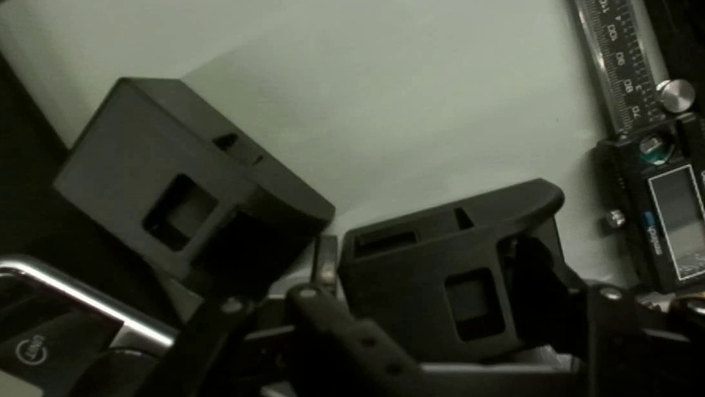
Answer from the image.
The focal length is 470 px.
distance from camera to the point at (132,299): 183 mm.
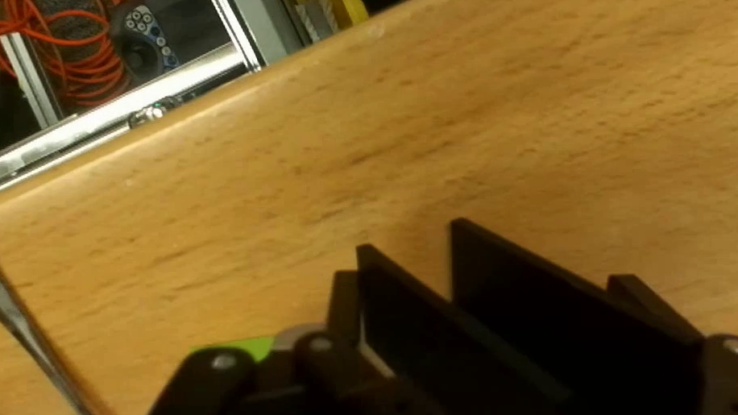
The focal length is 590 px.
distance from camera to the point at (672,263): 169 mm.
